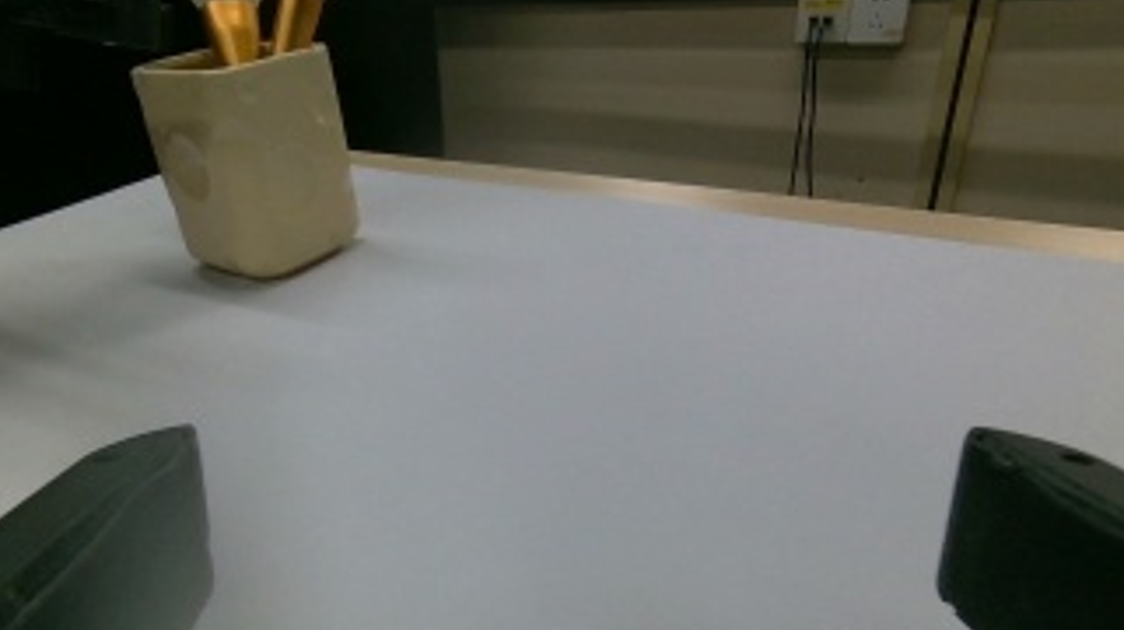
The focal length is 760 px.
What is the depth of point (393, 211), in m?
0.49
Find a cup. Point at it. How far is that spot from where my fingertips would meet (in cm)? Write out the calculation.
Where the fingertips would meet: pixel (562, 445), depth: about 11.2 cm
Cup: pixel (243, 120), depth: about 36.3 cm
Forward = object depth - fingertip depth = 36.3 - 11.2 = 25.1 cm
Right of the fingertips: about -13.3 cm
Down from the fingertips: about -14.1 cm
Distance = sqrt(forward^2 + right^2 + down^2) = sqrt(25.1^2 + (-13.3)^2 + (-14.1)^2) = 31.7 cm
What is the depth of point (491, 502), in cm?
24.1
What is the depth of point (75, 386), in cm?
33.1
